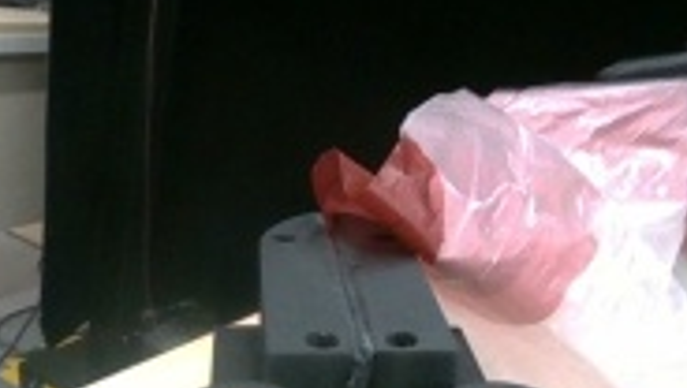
[request] Is it the spot at (132,5) or the spot at (184,188) that's farther from the camera?
[reply] The spot at (184,188).
[request] Measure the spot at (69,236) to the spot at (132,5), straight line. Roughly is fine.
[reply] Around 48 cm.
[request] How far does the spot at (274,83) lie from the point of view of this shot? Roughly is fine.
[reply] Around 161 cm.
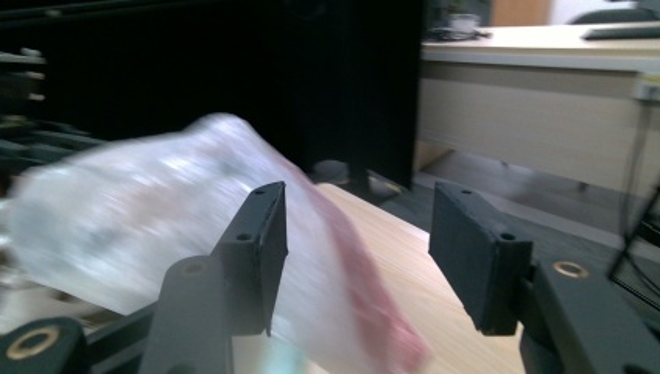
[request] Is it the spot at (396,147) or the spot at (36,30) that's farther from the camera?
[reply] The spot at (396,147).
[request] Measure the spot at (36,30) to the spot at (589,309), straight line. Roughly is fine.
[reply] Around 127 cm.
[request] How far does the spot at (589,309) lie from the point of view of this shot? Roughly is fine.
[reply] Around 5 cm.
